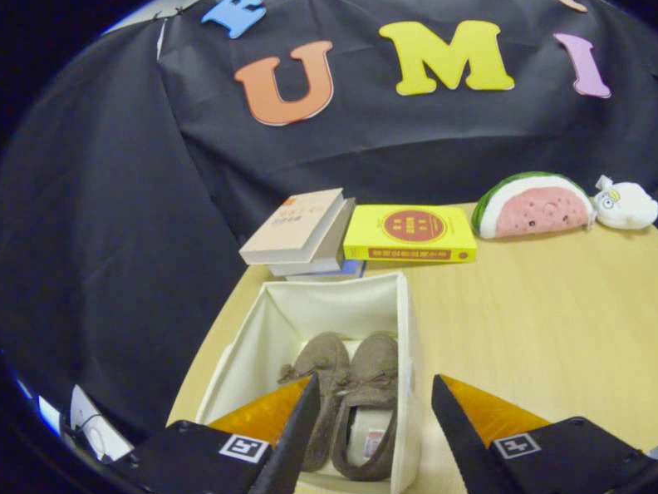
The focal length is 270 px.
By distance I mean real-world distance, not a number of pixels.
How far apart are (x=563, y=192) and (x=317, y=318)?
0.59m

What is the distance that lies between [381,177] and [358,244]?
39.6cm

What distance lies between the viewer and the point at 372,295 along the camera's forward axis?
309 mm

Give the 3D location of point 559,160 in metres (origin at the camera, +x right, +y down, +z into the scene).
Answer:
(0.723, -0.352, 0.584)

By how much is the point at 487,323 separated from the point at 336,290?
24.9 cm

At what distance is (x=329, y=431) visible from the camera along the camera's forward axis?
24.7 centimetres

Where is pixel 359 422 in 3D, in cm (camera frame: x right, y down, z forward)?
(2.5, 25.4, 26.9)

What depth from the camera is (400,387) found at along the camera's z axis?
0.17 metres

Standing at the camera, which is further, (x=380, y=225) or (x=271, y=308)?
(x=380, y=225)

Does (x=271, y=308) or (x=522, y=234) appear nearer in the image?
(x=271, y=308)

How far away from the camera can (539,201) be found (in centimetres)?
43.1

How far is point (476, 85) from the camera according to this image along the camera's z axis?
554 mm

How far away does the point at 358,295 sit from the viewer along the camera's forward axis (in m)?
0.31

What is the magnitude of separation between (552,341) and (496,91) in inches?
30.35

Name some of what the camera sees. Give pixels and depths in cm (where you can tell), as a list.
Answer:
- table (575, 324): 26.6 cm
- yellow book (410, 233): 53.3 cm
- watermelon slice plush (534, 205): 43.7 cm
- storage box (239, 356): 27.2 cm
- small white plush toy (626, 204)

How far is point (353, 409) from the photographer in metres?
0.28

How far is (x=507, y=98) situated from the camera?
1.780 ft

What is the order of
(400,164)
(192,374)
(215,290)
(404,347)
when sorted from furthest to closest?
(215,290), (400,164), (192,374), (404,347)
